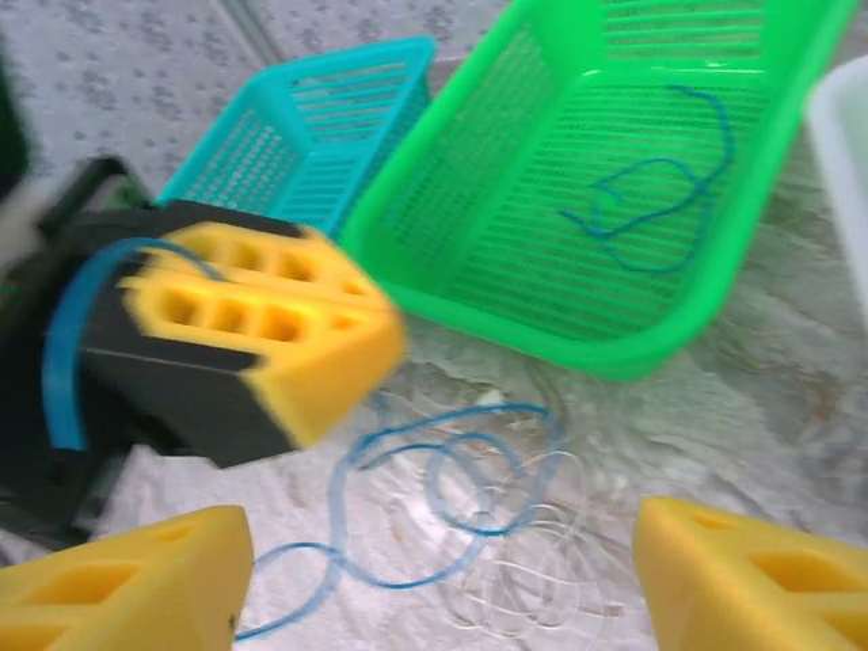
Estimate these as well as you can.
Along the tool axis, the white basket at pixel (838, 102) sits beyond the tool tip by 23.5 cm.
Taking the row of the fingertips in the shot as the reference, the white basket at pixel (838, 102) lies above it.
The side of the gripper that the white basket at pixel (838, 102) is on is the right.
